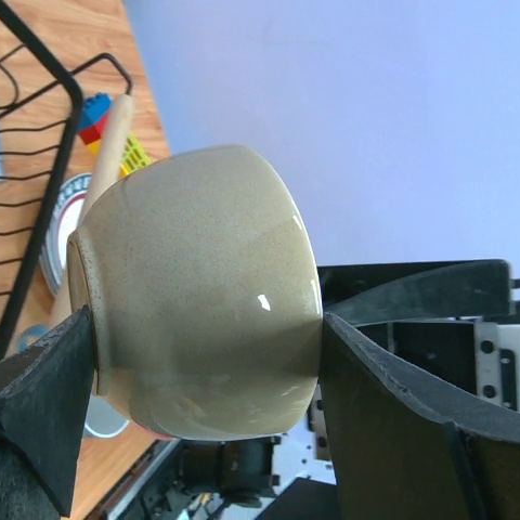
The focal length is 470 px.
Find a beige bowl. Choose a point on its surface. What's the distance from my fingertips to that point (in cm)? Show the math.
Where the fingertips would meet: pixel (208, 319), depth ≈ 14.9 cm
Beige bowl: pixel (193, 281), depth ≈ 13.6 cm
Forward = object depth - fingertip depth = 13.6 - 14.9 = -1.3 cm
Right of the fingertips ≈ -0.4 cm
Down from the fingertips ≈ -1.3 cm
Distance = √(forward² + right² + down²) = √((-1.3)² + (-0.4)² + (-1.3)²) = 1.9 cm
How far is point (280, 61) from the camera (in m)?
0.767
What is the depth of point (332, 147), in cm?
76.8
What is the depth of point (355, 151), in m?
0.754
